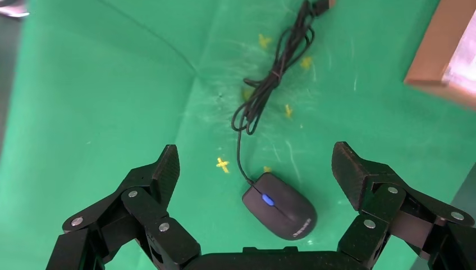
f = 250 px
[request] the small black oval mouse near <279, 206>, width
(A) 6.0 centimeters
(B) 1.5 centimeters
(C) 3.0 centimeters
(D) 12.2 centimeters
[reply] (A)
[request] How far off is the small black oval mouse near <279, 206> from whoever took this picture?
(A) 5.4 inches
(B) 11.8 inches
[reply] (B)
